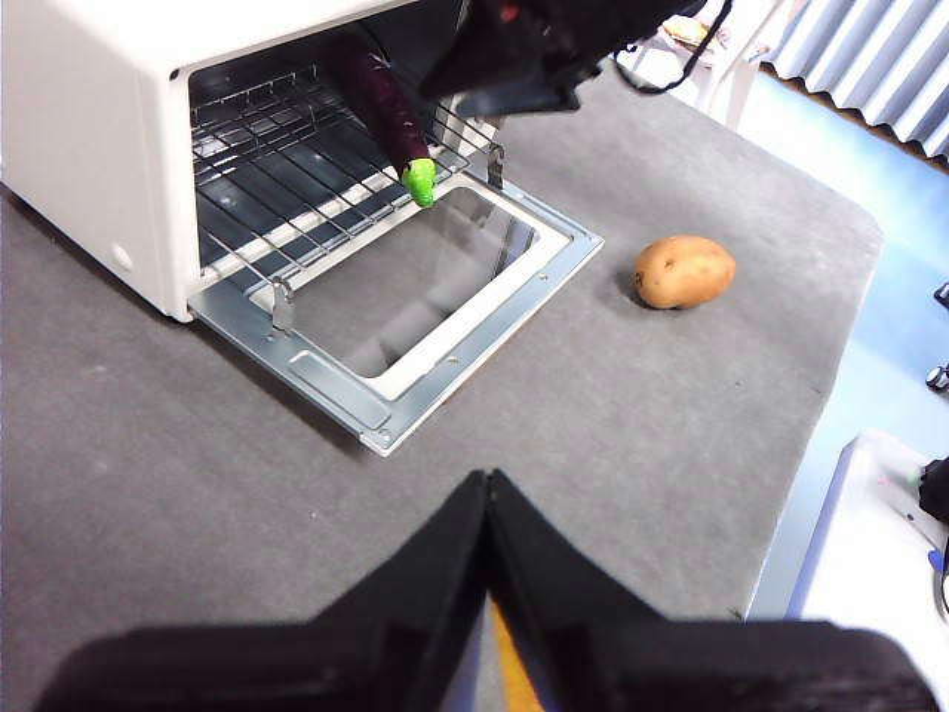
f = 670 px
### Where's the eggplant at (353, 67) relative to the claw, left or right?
left

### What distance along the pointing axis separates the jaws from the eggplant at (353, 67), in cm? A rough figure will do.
41

